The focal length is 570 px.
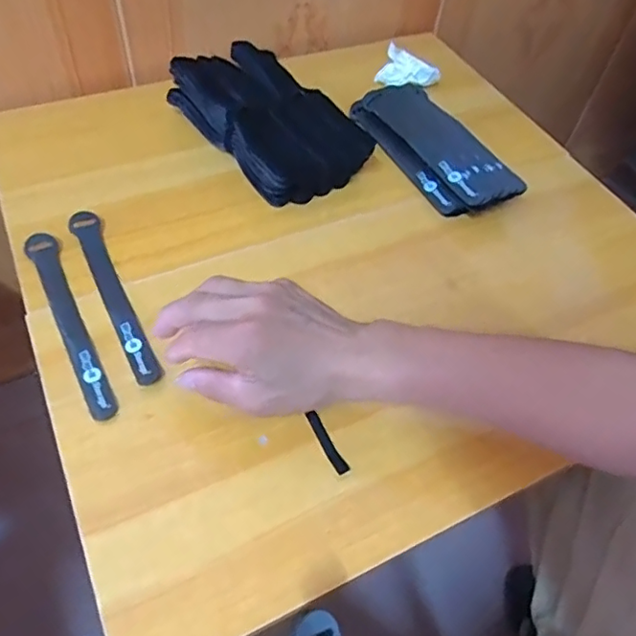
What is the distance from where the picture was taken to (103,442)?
0.410 m

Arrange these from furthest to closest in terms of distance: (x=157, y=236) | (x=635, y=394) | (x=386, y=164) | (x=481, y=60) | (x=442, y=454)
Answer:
(x=481, y=60)
(x=386, y=164)
(x=157, y=236)
(x=442, y=454)
(x=635, y=394)

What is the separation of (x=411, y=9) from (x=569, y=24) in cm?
38.1

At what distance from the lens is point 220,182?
588 millimetres

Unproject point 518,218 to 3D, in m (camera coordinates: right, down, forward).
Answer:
(0.213, -0.105, 0.605)

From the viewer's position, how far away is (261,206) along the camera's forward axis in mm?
574

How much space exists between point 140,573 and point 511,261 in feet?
1.427

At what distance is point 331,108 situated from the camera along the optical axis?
23.03 inches

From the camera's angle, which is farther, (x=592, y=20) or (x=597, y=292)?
(x=592, y=20)

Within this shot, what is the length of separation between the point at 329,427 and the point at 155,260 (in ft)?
0.737

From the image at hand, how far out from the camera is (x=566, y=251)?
0.593 m

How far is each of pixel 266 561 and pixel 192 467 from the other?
0.272 feet

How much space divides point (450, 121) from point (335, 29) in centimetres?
25.9

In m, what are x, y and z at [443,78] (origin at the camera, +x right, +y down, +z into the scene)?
(0.162, -0.309, 0.731)

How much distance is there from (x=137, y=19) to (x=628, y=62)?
0.931 meters

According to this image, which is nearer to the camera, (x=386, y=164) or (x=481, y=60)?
(x=386, y=164)

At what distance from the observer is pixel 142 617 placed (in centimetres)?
34.6

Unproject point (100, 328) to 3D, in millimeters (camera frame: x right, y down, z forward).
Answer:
(-181, 8, 472)

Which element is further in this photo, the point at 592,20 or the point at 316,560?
the point at 592,20

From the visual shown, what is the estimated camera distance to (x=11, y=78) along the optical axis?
2.057 ft

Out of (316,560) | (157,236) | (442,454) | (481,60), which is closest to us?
(316,560)

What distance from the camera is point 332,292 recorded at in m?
0.515

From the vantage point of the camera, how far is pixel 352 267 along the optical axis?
52.7cm
